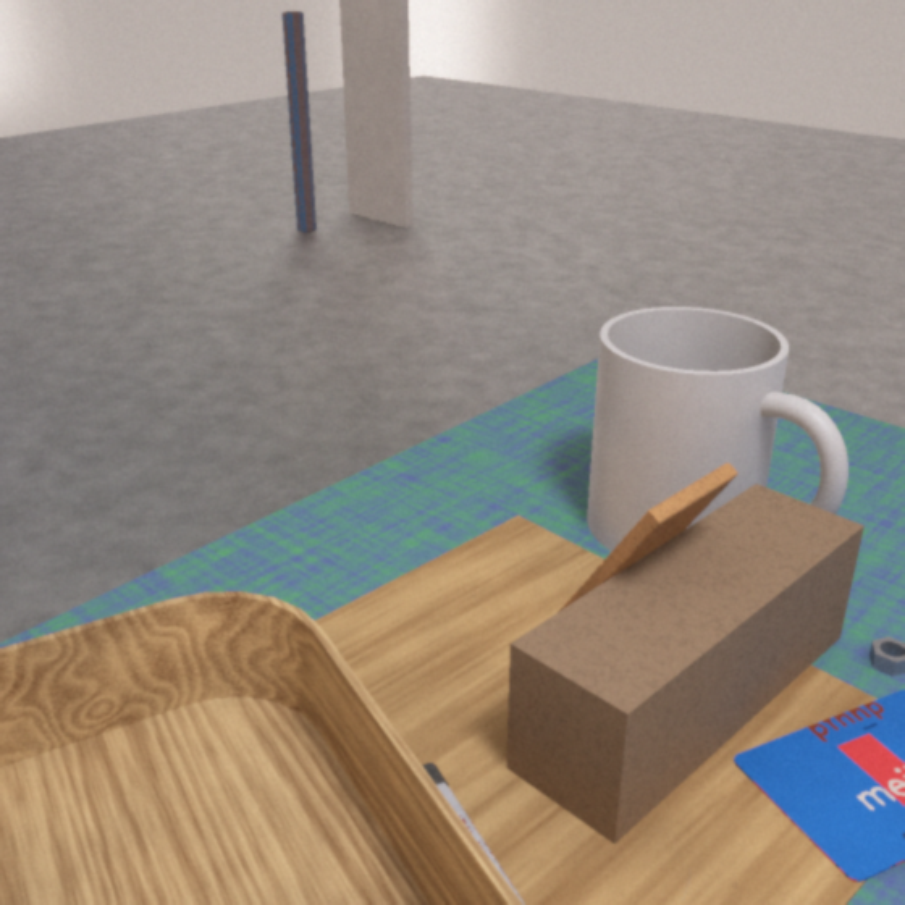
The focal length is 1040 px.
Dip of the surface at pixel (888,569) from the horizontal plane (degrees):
0°
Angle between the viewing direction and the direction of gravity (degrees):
62°
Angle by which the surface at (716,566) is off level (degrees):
0°
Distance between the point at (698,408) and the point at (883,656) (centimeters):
11.1 centimeters
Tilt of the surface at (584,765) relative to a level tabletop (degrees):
90°
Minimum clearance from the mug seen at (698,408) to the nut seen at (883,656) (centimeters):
4.8 centimeters
